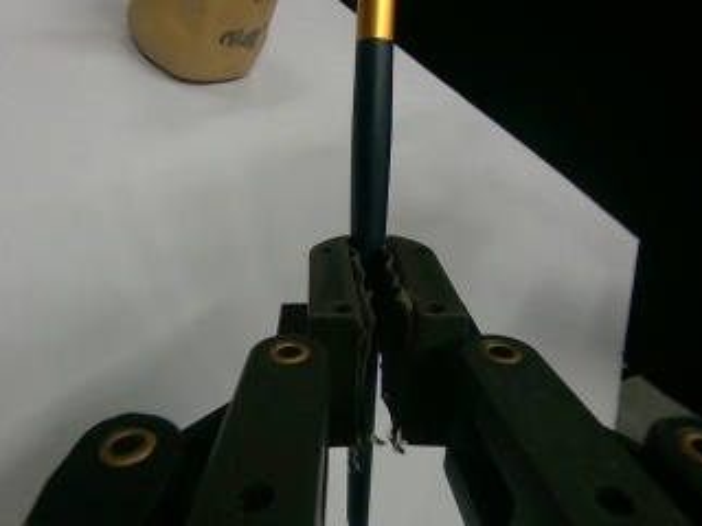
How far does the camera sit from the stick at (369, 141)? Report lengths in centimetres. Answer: Close to 8.6 centimetres.
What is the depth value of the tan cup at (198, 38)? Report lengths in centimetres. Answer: I'd say 26.5 centimetres.
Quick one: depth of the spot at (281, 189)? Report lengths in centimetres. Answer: Close to 26.2 centimetres.
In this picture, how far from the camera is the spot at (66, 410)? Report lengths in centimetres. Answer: About 14.0 centimetres from the camera.
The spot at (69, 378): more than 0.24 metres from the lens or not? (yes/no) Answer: no
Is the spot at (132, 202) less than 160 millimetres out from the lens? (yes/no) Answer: no
